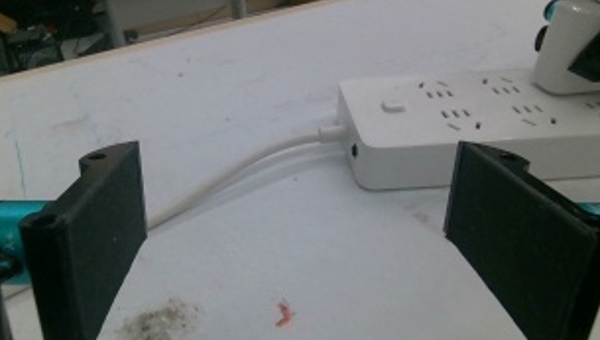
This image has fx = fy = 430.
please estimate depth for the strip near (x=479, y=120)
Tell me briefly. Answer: 251mm from the camera.
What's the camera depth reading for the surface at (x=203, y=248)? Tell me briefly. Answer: I'd estimate 212mm.
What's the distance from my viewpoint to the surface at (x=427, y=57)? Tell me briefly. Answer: Maybe 399mm.
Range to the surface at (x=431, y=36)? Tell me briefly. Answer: It's roughly 445mm from the lens.
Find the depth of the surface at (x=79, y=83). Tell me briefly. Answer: About 376mm.
